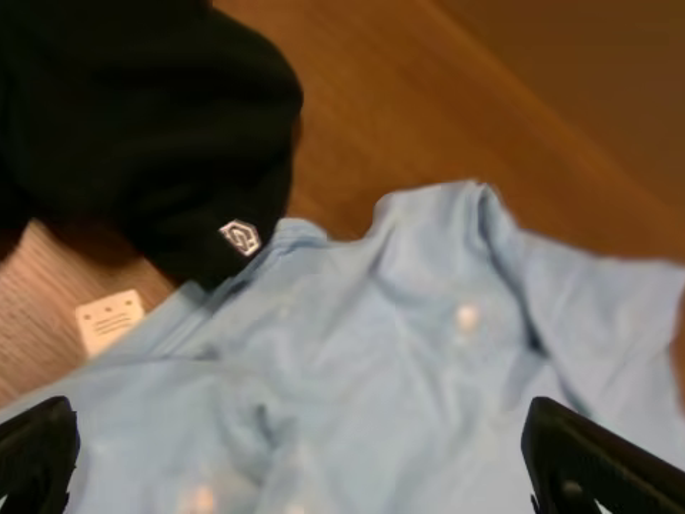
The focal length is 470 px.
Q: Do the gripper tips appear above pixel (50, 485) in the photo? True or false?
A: true
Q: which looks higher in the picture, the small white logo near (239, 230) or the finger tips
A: the small white logo near (239, 230)
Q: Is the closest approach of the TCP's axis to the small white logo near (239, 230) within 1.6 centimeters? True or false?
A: false
